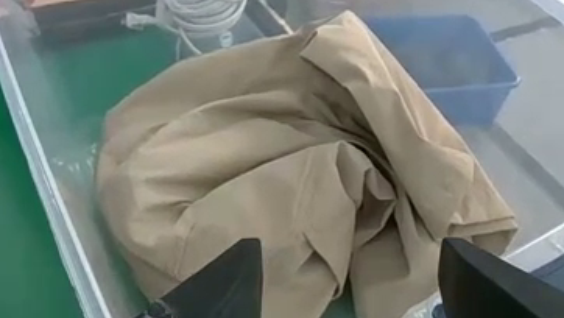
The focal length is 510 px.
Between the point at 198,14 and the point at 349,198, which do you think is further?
the point at 198,14

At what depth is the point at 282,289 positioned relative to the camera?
35.6cm

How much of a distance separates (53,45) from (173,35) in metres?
0.17

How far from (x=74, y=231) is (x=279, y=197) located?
0.574 feet

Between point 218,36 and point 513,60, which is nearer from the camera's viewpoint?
point 513,60

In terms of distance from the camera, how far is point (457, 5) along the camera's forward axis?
392 millimetres

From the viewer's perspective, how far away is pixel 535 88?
34.7 cm

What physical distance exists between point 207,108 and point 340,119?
108 mm

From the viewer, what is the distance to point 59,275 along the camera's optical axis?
0.46 meters

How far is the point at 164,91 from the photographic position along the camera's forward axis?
1.491ft

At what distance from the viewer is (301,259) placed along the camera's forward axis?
352 mm

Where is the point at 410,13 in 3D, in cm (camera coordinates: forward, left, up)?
(43.5, -11.2, 12.5)

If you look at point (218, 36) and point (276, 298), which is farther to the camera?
point (218, 36)

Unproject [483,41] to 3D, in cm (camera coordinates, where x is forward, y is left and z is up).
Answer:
(37.8, -15.4, 8.9)

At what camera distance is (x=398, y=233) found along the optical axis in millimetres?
409

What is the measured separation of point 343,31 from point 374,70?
44 millimetres

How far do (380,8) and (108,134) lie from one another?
0.27m

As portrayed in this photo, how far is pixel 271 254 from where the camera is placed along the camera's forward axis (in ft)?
1.12

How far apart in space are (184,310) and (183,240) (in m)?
0.28

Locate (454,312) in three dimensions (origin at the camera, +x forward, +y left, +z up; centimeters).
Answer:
(9.5, -3.4, -3.0)

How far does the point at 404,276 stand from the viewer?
388mm
